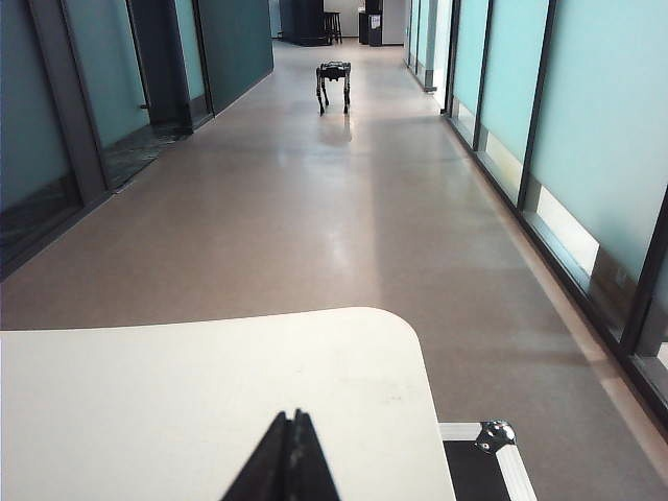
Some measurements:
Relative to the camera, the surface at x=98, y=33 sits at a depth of 2.93 m.
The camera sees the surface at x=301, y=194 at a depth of 2.93 m.
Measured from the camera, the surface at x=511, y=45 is 2.70 m away.
